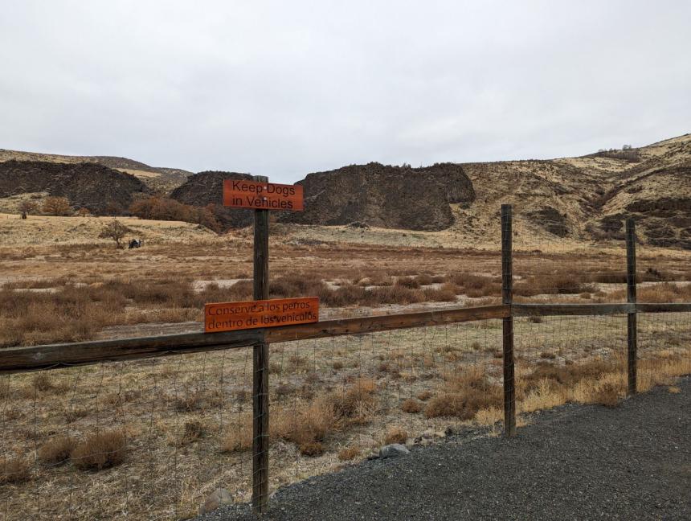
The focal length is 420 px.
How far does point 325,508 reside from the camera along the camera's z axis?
11.2 feet

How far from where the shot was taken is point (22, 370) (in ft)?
8.74

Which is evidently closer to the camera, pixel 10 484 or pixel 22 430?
pixel 10 484

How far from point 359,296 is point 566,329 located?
24.4 feet

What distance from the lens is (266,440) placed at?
3.59m

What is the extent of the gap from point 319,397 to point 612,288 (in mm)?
19534

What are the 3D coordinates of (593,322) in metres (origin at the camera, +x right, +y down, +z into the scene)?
(7.78, 1.93, 13.06)

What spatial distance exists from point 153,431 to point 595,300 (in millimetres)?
16174

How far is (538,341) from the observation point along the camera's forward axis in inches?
418

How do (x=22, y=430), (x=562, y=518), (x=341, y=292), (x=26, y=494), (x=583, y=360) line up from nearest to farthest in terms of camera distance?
(x=562, y=518), (x=26, y=494), (x=22, y=430), (x=583, y=360), (x=341, y=292)

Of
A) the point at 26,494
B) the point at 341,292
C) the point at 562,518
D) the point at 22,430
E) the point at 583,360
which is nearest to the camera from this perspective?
the point at 562,518

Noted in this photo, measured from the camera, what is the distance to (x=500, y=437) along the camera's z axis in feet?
15.9

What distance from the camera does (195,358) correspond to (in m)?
8.92

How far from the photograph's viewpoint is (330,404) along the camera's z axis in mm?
6098

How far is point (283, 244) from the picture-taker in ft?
195

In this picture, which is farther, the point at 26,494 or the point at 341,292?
the point at 341,292

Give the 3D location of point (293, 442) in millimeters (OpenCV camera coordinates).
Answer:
(-648, 2277, 5211)

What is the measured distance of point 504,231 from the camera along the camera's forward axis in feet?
16.3

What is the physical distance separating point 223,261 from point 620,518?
3326cm

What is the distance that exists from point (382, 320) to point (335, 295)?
12.4 metres

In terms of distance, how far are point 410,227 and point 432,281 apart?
178ft

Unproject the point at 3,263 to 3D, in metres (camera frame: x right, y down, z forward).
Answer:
(-25.22, 0.21, 30.72)

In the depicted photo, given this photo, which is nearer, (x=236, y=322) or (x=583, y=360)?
(x=236, y=322)
